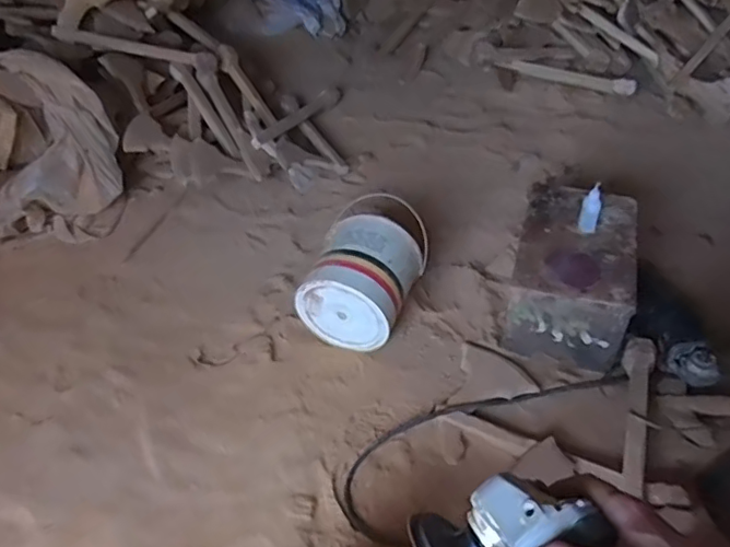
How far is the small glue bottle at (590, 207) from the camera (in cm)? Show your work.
Edges: (597, 182), (585, 233)
Physical span ≈ 9.6 cm
Apparent span = √((597 - 585)² + (233 - 182)²) = 52 px
Focal length ≈ 610 px
Depth = focal length · physical span / apparent span = 610 · 9.6 / 52 = 112.6 cm
